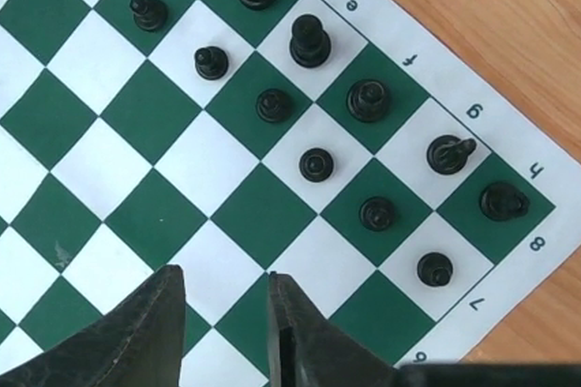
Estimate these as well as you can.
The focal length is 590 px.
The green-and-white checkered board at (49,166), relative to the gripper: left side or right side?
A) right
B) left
B
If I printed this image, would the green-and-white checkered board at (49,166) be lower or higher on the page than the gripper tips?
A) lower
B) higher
B
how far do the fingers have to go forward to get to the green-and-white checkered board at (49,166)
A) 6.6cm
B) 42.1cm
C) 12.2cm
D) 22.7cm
C
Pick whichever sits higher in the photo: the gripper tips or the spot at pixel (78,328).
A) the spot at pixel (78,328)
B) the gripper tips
B
